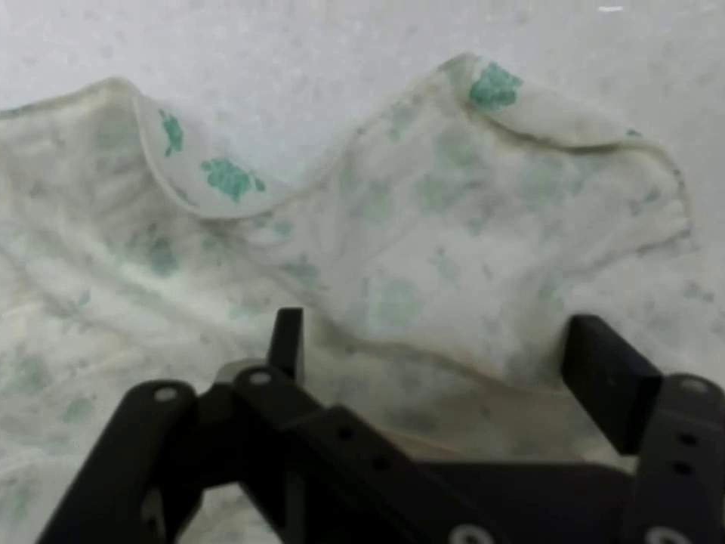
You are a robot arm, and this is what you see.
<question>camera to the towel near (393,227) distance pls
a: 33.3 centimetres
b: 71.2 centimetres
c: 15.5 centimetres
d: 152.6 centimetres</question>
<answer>c</answer>
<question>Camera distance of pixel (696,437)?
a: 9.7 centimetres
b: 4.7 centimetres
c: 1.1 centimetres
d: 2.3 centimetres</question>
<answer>a</answer>
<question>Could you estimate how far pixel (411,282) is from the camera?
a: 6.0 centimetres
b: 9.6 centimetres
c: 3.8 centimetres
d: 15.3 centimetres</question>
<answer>d</answer>
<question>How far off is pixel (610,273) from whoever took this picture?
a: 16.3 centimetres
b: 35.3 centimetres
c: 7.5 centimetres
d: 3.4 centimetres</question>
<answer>a</answer>
